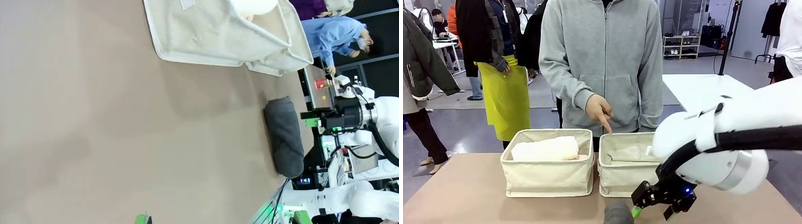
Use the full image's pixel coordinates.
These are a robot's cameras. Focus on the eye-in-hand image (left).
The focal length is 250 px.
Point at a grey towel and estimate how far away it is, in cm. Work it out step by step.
Location: (283, 136)
Opposite edges: (276, 99), (293, 178)
Span in the image = sqrt((293 - 276)^2 + (178 - 99)^2) = 81 px
Real span: about 21.2 cm
Depth = focal length * real span / span in the image = 250 * 21.2 / 81 = 65.4 cm
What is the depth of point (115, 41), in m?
0.280
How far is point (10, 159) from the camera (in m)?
0.164
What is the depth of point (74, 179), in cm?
21.8
